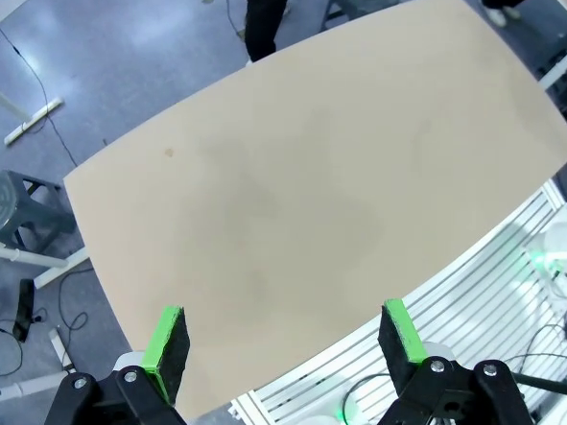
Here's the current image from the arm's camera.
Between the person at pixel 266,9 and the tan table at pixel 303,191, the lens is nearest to the tan table.
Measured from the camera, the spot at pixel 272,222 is 0.66 m away.
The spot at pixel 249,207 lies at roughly 0.67 m from the camera.
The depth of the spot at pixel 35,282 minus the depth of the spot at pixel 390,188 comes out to 0.79 m.
